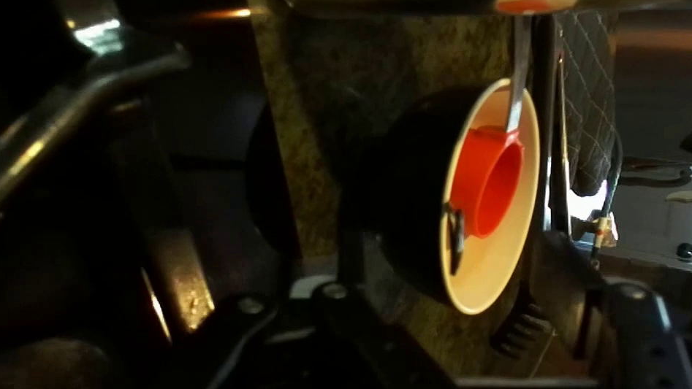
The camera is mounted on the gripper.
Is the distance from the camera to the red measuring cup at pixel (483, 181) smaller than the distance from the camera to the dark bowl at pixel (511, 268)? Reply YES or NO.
YES

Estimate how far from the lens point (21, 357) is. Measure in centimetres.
~15.2 cm

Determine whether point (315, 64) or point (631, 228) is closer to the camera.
Point (315, 64)

